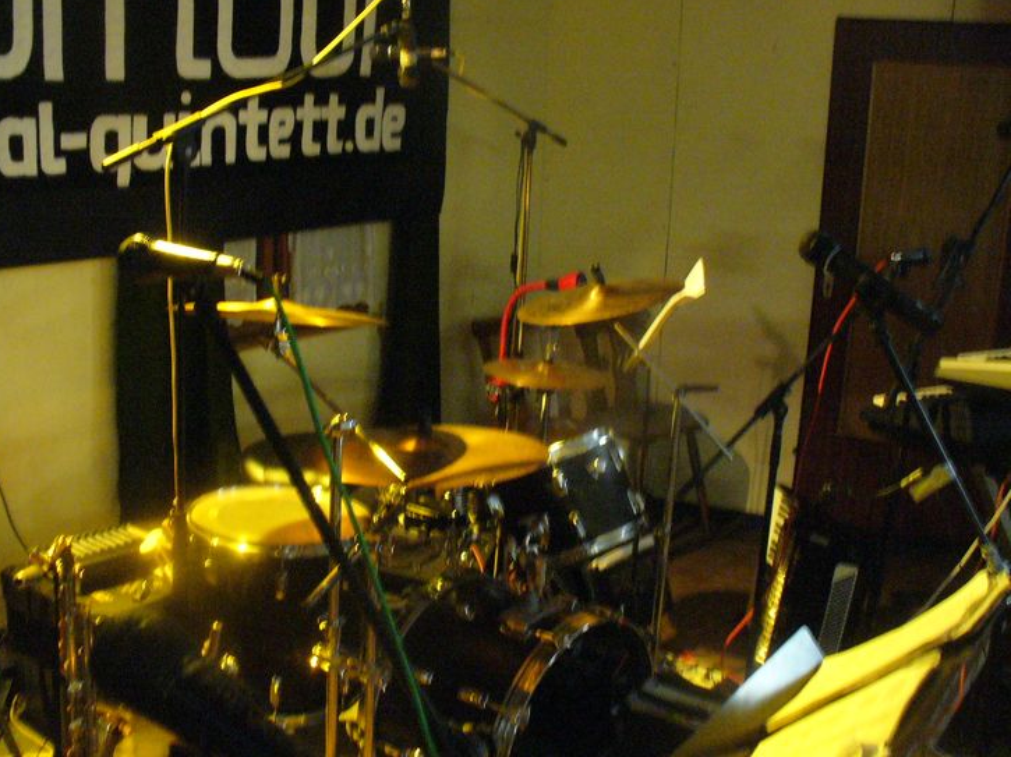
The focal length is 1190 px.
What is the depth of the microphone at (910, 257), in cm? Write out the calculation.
Edge pixels: (889, 261), (931, 256)
Actual size parallel to the image plane ≈ 10.7 cm
Size in pixels = √((931 - 889)² + (261 - 256)²) = 42 px
Depth = focal length × actual size / size in pixels = 1190 × 10.7 / 42 = 303.2 cm
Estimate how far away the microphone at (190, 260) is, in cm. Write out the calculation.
Edge pixels: (117, 248), (242, 277)
Actual size parallel to the image plane ≈ 17.4 cm
Size in pixels = √((242 - 117)² + (277 - 248)²) = 128 px
Depth = focal length × actual size / size in pixels = 1190 × 17.4 / 128 = 161.8 cm
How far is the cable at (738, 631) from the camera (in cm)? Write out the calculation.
Edge pixels: (755, 610), (724, 652)
Actual size parallel to the image plane ≈ 14.2 cm
Size in pixels = √((755 - 724)² + (652 - 610)²) = 52 px
Depth = focal length × actual size / size in pixels = 1190 × 14.2 / 52 = 325.0 cm
